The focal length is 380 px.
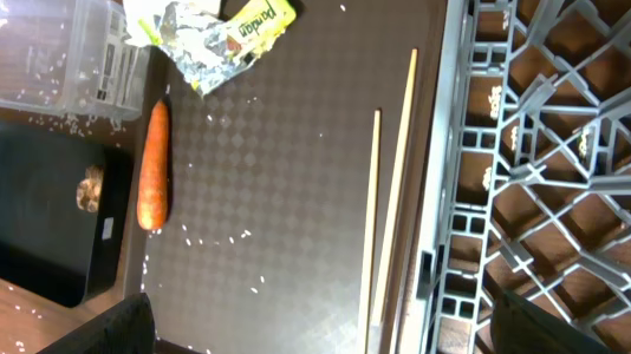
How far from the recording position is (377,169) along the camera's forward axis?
335 millimetres

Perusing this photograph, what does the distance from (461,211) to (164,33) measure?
31.5 centimetres

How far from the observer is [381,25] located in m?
0.340

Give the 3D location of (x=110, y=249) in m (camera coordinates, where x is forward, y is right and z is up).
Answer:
(0.431, -0.228, -0.081)

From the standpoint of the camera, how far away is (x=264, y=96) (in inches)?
14.98

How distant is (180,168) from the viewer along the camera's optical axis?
16.36 inches

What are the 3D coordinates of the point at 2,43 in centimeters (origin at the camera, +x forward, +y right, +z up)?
(53.0, -42.2, 18.1)

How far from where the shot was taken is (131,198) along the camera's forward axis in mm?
438

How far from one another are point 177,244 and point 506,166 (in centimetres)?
32.9

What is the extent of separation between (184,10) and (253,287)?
11.04 inches

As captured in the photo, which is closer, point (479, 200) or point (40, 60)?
point (479, 200)

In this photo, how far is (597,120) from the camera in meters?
0.266

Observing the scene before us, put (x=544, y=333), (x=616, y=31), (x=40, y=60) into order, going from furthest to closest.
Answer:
1. (x=40, y=60)
2. (x=616, y=31)
3. (x=544, y=333)

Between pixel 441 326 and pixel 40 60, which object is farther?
pixel 40 60

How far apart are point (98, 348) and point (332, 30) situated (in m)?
0.338

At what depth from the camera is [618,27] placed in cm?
25.3

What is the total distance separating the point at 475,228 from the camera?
298 mm

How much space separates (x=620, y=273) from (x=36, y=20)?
662mm

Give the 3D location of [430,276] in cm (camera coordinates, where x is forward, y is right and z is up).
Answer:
(23.9, 7.3, -6.3)

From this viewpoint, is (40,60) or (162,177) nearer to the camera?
(162,177)

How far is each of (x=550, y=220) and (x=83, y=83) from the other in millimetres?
415

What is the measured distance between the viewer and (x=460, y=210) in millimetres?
299

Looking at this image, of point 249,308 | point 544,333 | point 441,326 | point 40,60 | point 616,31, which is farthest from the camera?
point 40,60
